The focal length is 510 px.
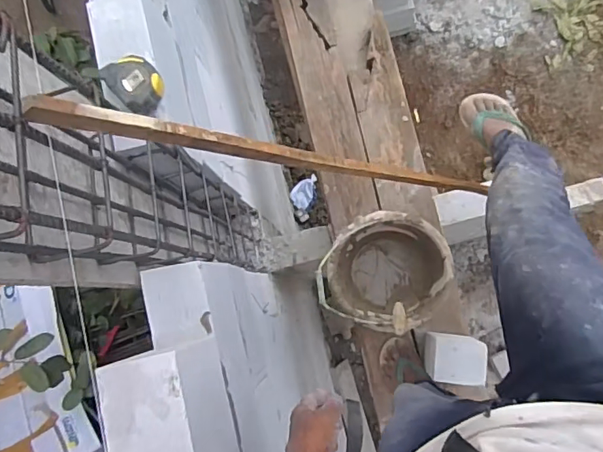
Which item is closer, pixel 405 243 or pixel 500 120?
pixel 500 120

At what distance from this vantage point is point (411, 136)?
4.869 ft

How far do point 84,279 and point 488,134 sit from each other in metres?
0.92

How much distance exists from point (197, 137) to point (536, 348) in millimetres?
454

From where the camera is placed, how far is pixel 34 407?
1.88 metres

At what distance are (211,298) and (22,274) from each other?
1.080 ft

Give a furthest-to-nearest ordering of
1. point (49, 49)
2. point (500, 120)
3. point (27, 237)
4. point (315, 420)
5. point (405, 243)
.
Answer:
1. point (49, 49)
2. point (405, 243)
3. point (500, 120)
4. point (315, 420)
5. point (27, 237)

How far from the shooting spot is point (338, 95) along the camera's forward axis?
153.6 cm

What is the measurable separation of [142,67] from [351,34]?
0.93m

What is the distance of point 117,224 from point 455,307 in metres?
0.93

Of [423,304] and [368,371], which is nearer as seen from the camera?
[423,304]

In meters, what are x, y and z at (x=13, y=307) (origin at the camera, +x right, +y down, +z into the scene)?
(-1.150, 0.325, 2.020)

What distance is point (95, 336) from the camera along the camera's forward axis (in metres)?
1.97

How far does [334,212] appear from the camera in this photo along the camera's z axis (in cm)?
148.6

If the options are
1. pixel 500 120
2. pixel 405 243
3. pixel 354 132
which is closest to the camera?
pixel 500 120

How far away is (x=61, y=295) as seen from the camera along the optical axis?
1.95 metres

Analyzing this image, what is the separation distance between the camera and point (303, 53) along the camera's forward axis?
1.55 m

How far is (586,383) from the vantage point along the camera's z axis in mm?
516

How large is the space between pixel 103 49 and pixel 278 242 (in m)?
0.89

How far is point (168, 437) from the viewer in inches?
23.18

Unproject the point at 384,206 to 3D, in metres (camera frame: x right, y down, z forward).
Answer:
(0.245, -0.057, 1.494)

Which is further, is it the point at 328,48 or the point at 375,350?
the point at 328,48

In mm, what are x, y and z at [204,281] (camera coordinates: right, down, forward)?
(-156, 89, 818)
